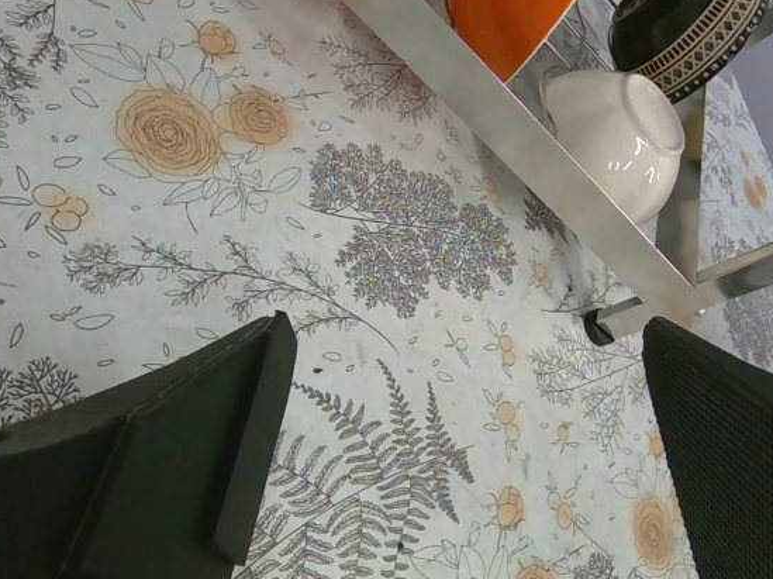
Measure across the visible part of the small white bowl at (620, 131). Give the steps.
Real span ≈ 8.4 cm
Opposite edges: (571, 71), (672, 188)
Span in the image = sqrt((672 - 571)^2 + (188 - 71)^2) = 155 px
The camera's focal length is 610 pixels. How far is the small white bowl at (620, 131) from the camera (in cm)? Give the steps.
Depth = focal length * real span / span in the image = 610 * 8.4 / 155 = 33.1 cm
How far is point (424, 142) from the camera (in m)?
0.336
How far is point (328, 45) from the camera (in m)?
0.312
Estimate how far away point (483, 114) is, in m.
0.277
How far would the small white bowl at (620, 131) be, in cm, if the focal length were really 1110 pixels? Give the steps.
Depth = focal length * real span / span in the image = 1110 * 8.4 / 155 = 60.2 cm
